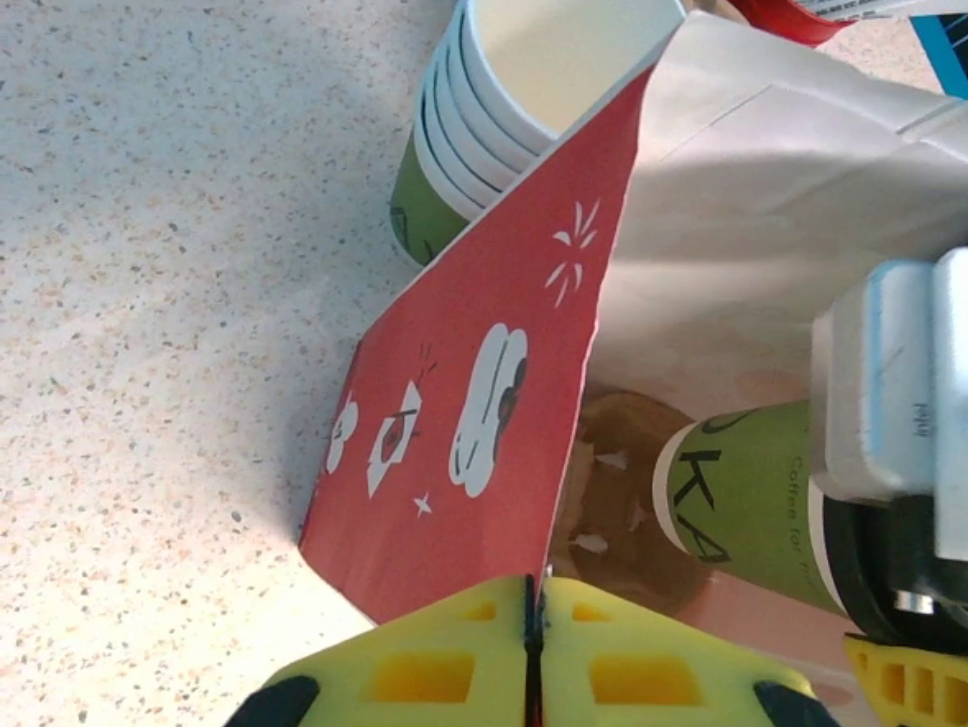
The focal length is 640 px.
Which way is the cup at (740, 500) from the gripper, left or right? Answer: Right, no doubt.
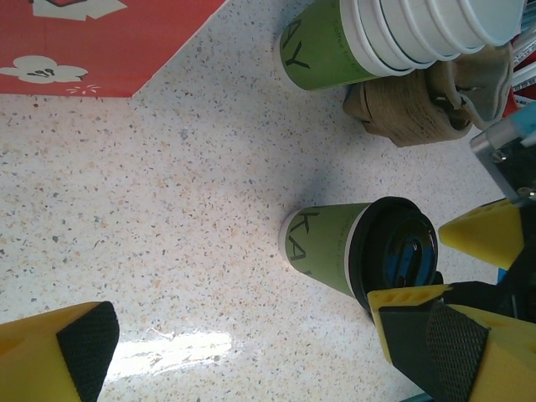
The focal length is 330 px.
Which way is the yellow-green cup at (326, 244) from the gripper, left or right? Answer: Right, no doubt.
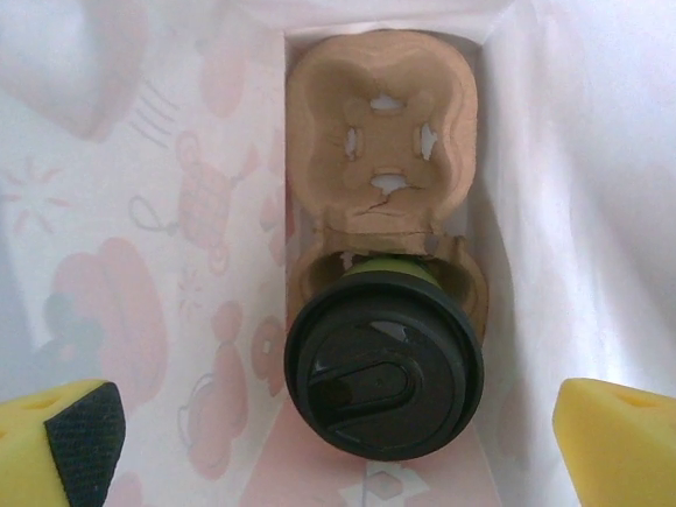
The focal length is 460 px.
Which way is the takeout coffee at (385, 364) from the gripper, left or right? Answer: Right, no doubt.
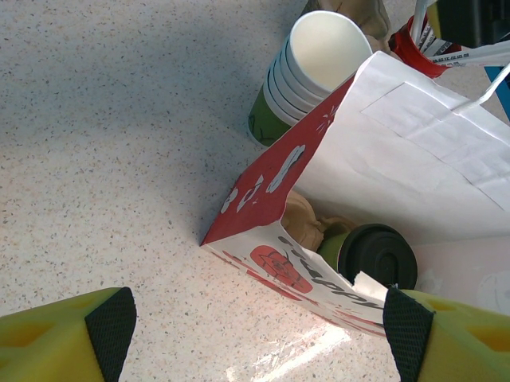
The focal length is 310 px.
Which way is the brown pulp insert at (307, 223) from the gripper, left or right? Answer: Right, no doubt.
